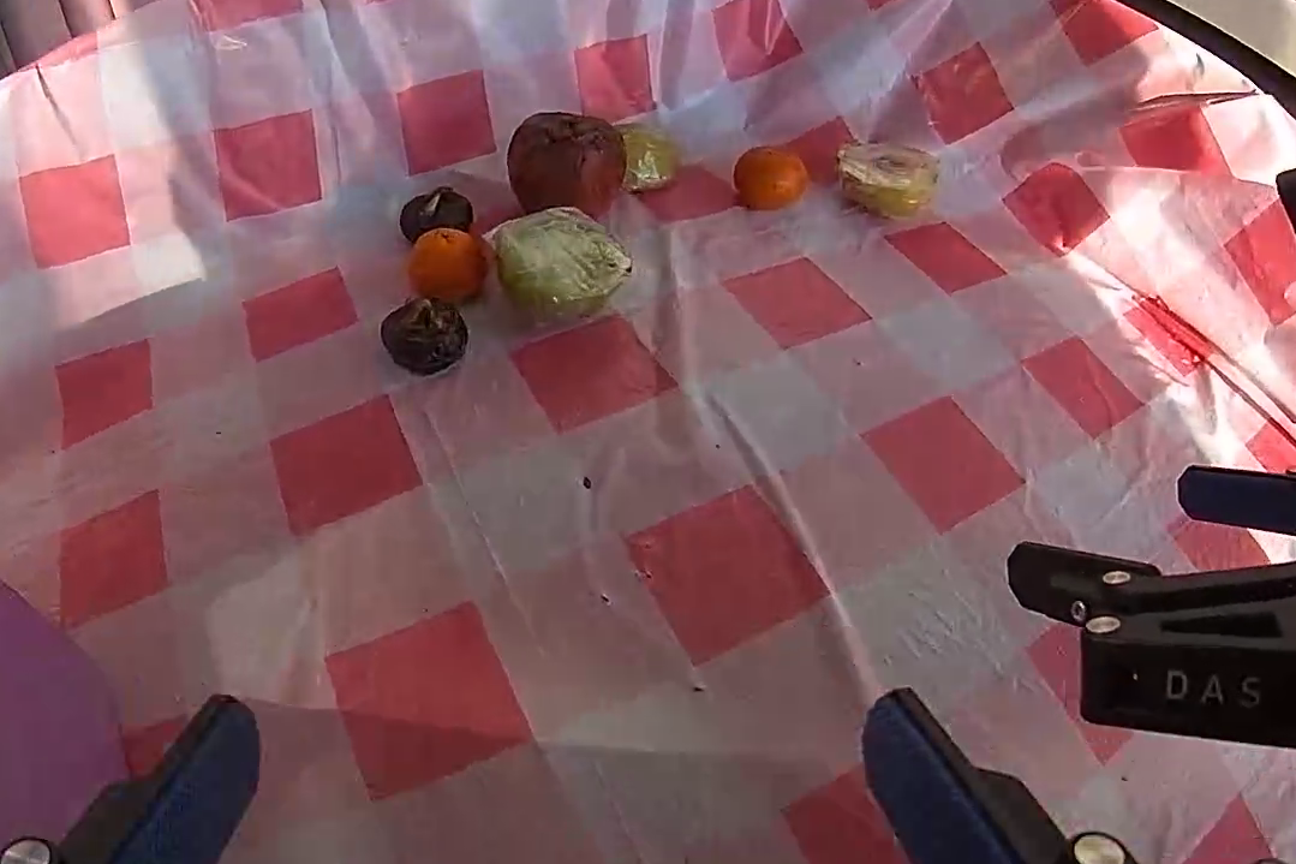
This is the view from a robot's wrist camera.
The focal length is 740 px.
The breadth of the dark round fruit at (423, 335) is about 0.036 metres.
